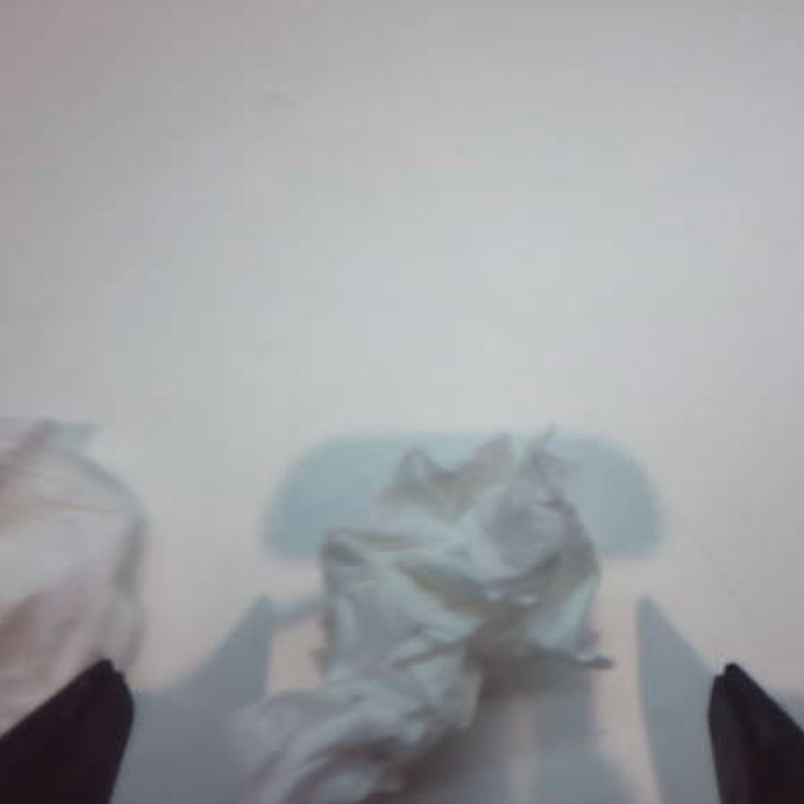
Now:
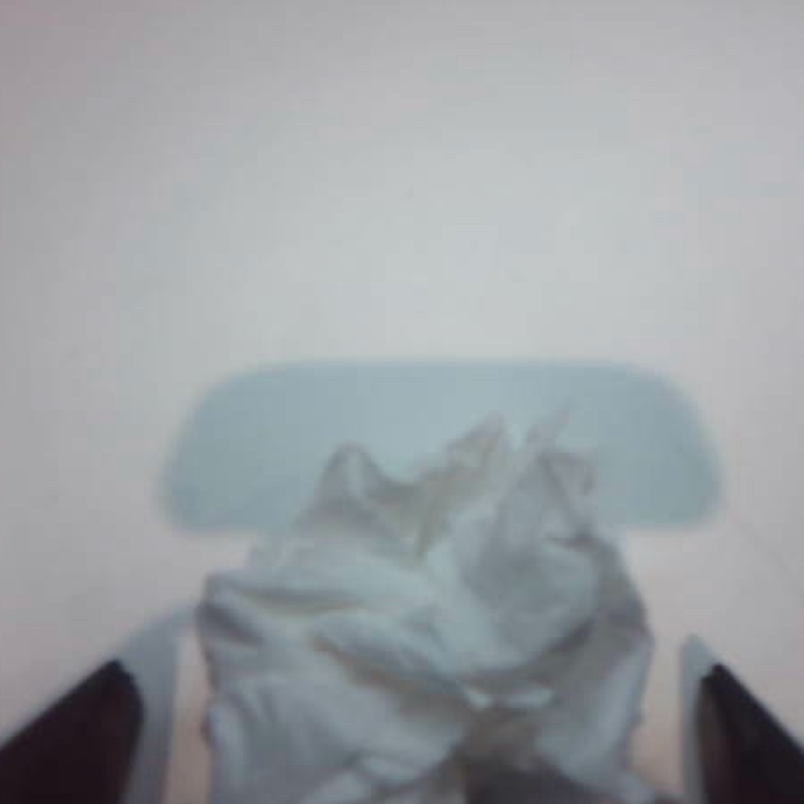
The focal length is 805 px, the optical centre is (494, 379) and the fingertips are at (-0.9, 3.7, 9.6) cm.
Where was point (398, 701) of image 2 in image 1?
[445, 600]
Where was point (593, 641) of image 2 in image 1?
[562, 571]
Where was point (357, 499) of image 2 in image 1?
[420, 481]
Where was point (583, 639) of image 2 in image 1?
[555, 568]
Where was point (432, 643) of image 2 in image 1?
[465, 563]
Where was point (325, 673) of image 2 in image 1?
[402, 582]
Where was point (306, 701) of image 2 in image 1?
[391, 597]
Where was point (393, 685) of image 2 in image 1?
[441, 591]
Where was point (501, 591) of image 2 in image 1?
[506, 535]
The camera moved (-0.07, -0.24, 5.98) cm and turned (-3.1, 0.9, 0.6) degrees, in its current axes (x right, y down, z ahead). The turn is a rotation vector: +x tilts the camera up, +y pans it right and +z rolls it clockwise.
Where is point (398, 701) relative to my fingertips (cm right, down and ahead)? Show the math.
In image 1: (445, 600)
Lens distortion: small
Corrected for the turn = (445, 600) rotated by (3.1, -0.9, -0.6) degrees = (435, 555)
Shift in y = 555 − 701 = -146 px
Pixels from centre = 555 − 379 = 176 px
Depth = (focal length × move down − pixels from centre × move ahead) ÷ shift = (805 × (-0.24) − 176 × 5.98) ÷ (-146) = (-193.2 − 1052.48) ÷ (-146) = -1245.68 ÷ (-146) = 8.5 cm
Right of the camera = (x − centre x) × depth ÷ focal length = (398 − 494) × 8.5 ÷ 805 = -1.0 cm
Down from the camera = (y − centre y) × depth ÷ focal length = (701 − 379) × 8.5 ÷ 805 = 3.4 cm
Offset = (right, down, depth) − fingertips = (-1.0, 3.4, 8.5) − (-0.9, 3.7, 9.6) = (-0.1, -0.3, -1.1) cm
Between the fingers? yes
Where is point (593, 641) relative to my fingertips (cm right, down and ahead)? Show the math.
In image 1: (562, 571)
Lens distortion: small
Corrected for the turn = (562, 571) rotated by (3.1, -0.9, -0.6) degrees = (550, 525)
Shift in y = 525 − 641 = -116 px
Pixels from centre = 525 − 379 = 146 px
Depth = (focal length × move down − pixels from centre × move ahead) ÷ shift = (805 × (-0.24) − 146 × 5.98) ÷ (-116) = (-193.2 − 873.08) ÷ (-116) = -1066.28 ÷ (-116) = 9.2 cm
Right of the camera = (x − centre x) × depth ÷ focal length = (593 − 494) × 9.2 ÷ 805 = 1.1 cm
Down from the camera = (y − centre y) × depth ÷ focal length = (641 − 379) × 9.2 ÷ 805 = 3.0 cm
Offset = (right, down, depth) − fingertips = (1.1, 3.0, 9.2) − (-0.9, 3.7, 9.6) = (2.0, -0.7, -0.4) cm
Between the fingers? maybe
